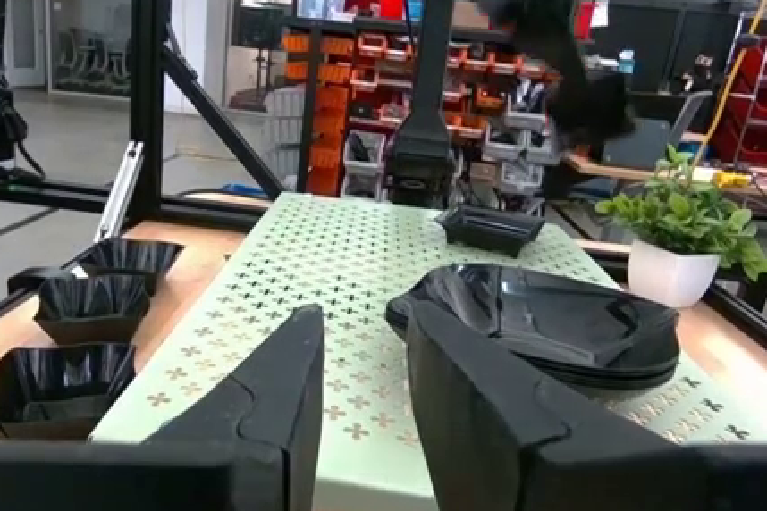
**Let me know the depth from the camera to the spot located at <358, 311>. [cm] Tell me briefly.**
That's 26.5 cm.

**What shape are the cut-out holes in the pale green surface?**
Small crosses or plus signs

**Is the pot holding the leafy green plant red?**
No, the pot holding the leafy green plant is white.

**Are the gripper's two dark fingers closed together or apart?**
The gripper's two fingers are apart, with a gap between them.

